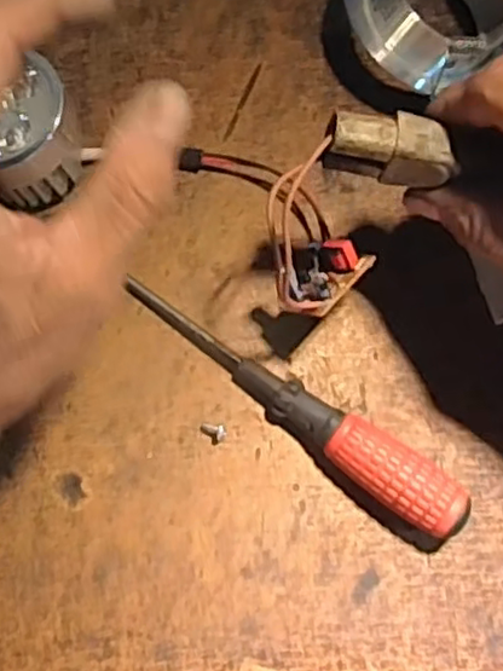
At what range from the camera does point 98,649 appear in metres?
0.298

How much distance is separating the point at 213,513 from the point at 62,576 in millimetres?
63

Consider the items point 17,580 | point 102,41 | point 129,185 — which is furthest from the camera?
point 102,41

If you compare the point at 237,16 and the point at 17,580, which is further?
the point at 237,16

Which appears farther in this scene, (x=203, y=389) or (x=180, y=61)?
(x=180, y=61)

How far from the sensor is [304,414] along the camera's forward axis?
12.22 inches

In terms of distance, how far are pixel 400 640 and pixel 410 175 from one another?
174 mm

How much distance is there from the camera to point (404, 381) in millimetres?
332

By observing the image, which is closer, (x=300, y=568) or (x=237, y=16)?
(x=300, y=568)

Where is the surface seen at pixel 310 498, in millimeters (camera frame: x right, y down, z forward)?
(23, 65, 318)

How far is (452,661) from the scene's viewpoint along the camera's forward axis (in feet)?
1.013

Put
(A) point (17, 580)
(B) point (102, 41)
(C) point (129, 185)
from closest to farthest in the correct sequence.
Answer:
(C) point (129, 185), (A) point (17, 580), (B) point (102, 41)

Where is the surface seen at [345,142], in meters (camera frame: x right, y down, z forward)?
(0.031, -0.064, 0.260)

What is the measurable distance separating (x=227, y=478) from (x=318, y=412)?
45mm

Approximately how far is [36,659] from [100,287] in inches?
6.32

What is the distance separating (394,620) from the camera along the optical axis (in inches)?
12.21

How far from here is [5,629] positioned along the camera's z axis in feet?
0.969

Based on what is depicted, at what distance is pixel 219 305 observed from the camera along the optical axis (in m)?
0.334

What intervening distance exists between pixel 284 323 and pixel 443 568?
0.376ft

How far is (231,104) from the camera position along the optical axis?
0.355 m

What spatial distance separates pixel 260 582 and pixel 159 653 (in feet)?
0.152

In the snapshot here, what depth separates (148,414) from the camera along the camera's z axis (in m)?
0.319

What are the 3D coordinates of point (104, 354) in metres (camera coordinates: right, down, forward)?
(-0.061, 0.008, 0.324)
